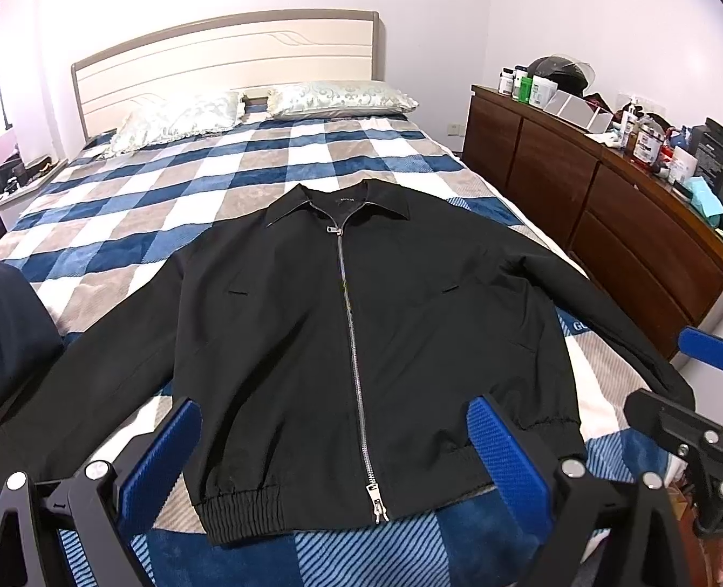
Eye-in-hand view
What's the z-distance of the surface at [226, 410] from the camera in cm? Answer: 30.3 cm
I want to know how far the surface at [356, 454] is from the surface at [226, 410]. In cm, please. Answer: 14.0 cm
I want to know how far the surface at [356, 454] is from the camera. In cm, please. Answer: 29.6 cm
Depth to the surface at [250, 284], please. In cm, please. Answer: 44.8 cm
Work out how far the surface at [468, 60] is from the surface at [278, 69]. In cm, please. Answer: 122.7 cm
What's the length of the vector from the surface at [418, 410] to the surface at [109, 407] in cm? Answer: 36.9 cm
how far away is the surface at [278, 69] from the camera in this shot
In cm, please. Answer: 146.6 cm
